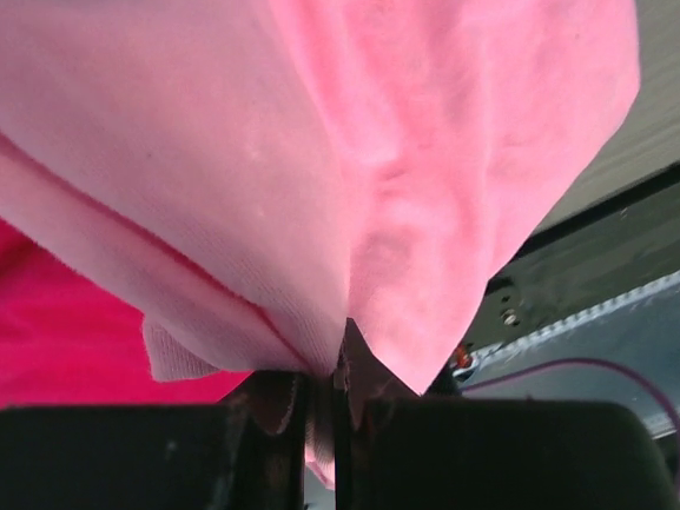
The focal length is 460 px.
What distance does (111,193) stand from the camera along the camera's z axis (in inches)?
3.32

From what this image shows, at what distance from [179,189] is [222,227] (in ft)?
0.035

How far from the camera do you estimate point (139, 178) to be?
0.278 ft

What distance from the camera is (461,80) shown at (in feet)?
0.563

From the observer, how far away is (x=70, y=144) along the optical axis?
82 millimetres

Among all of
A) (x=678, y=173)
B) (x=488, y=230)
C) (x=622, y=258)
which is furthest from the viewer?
(x=622, y=258)

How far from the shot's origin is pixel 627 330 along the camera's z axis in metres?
0.434

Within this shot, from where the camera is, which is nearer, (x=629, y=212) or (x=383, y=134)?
(x=383, y=134)

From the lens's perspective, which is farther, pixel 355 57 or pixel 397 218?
pixel 397 218

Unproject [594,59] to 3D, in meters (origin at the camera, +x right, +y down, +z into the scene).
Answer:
(0.104, -0.080, 0.189)

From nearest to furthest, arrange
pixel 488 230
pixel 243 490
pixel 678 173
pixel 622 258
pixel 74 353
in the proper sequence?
pixel 243 490 → pixel 488 230 → pixel 74 353 → pixel 678 173 → pixel 622 258

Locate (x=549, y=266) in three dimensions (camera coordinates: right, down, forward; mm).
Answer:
(153, 9, 338)

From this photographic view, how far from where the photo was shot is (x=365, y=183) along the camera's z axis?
17.1 cm

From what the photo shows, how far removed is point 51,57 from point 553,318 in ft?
1.296

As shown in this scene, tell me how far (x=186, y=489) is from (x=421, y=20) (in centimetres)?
16.7

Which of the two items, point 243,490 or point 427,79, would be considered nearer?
point 243,490

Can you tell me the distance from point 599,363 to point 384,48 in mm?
438

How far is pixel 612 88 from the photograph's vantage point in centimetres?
19.9

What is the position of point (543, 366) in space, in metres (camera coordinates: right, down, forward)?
(0.200, 0.110, 0.451)

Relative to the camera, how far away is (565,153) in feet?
0.667

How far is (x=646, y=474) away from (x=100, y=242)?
8.9 centimetres

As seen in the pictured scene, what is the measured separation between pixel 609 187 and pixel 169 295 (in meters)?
0.296

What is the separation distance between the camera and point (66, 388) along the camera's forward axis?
27.2 cm
